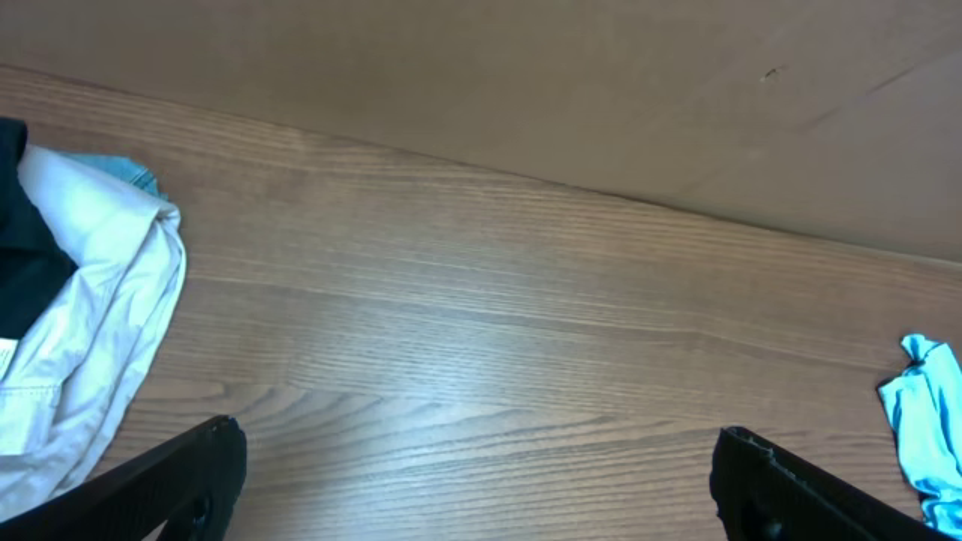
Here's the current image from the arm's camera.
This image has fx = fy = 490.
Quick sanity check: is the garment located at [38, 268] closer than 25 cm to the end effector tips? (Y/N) N
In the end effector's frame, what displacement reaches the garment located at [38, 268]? 28.5 cm left, 6.3 cm down, 20.8 cm forward
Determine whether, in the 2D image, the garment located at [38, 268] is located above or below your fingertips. above
